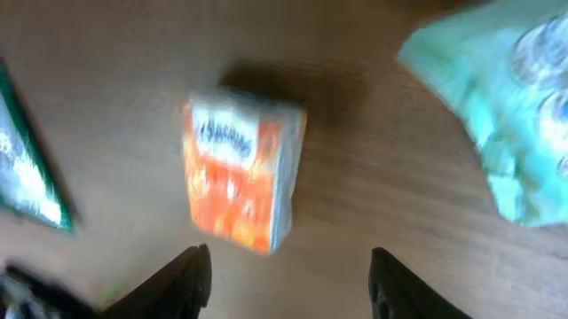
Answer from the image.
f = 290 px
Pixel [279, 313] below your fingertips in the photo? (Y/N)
Y
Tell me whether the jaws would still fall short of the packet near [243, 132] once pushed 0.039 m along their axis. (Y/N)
N
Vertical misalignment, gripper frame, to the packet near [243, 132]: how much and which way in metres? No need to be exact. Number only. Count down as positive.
-0.04
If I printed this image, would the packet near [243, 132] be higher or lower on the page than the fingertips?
higher
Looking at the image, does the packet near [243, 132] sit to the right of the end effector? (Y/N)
N
